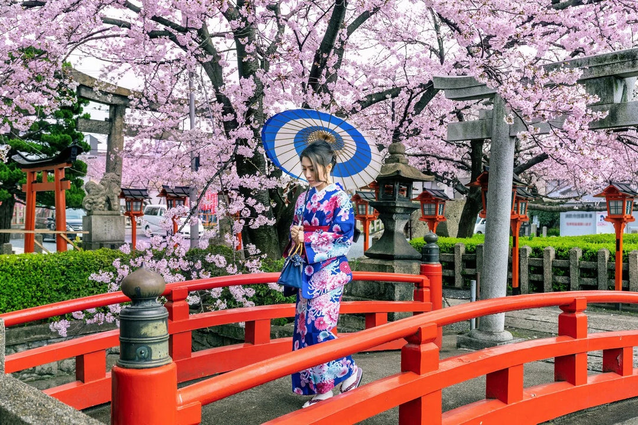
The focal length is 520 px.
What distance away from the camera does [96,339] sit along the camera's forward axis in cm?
404

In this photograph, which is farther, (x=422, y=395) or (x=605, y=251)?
(x=605, y=251)

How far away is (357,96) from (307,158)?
661 centimetres

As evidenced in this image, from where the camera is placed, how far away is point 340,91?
368 inches

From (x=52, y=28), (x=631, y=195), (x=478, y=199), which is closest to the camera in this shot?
(x=52, y=28)

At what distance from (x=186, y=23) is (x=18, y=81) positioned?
3418 millimetres

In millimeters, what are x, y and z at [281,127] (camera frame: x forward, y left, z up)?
(4383, 317, 715)

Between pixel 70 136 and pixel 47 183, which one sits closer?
pixel 47 183

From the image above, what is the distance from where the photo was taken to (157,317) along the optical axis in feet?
6.48

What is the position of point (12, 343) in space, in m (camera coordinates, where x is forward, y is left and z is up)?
(7.22, 4.27, -1.82)

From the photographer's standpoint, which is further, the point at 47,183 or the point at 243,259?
the point at 47,183

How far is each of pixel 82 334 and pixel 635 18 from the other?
34.2 ft

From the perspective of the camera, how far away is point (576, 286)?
10.7 m

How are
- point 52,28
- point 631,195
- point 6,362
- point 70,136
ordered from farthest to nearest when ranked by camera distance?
point 70,136 → point 631,195 → point 52,28 → point 6,362

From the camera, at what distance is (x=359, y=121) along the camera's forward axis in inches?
395

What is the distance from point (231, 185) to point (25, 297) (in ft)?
11.2

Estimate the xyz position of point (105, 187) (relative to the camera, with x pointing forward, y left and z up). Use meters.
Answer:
(17.28, 7.11, 0.84)

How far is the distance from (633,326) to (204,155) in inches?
291

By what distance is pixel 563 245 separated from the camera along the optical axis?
11539mm

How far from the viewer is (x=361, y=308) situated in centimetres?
528

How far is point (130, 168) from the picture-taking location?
25578 mm

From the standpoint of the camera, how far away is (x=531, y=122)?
5.93m

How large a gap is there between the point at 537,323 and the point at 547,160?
8394 millimetres
